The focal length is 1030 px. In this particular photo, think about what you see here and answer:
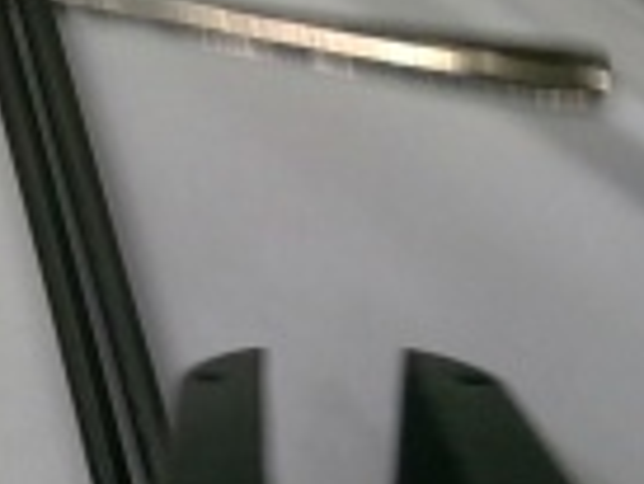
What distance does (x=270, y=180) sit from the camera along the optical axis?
151mm

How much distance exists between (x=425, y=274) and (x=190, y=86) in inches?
1.83

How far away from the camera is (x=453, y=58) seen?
162mm

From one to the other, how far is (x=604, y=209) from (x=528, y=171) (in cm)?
1.2

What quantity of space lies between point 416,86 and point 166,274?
4.8 centimetres

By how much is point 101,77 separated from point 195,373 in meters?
0.078

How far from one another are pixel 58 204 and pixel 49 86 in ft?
0.067

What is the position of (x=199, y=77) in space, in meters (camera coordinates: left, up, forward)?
(0.019, 0.025, 0.159)

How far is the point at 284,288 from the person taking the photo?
0.143 metres

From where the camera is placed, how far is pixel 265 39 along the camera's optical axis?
16.3cm

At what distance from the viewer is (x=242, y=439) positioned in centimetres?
8.2

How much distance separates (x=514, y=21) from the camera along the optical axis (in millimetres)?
167

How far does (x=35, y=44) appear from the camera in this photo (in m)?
0.160

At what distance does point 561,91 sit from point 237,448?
97mm

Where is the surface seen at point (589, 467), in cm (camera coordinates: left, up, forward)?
(-3.4, -2.9, 13.3)

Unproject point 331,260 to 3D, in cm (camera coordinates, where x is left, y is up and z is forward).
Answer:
(-0.1, -0.3, 14.5)

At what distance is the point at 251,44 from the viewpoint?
0.533ft

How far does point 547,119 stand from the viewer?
0.521ft
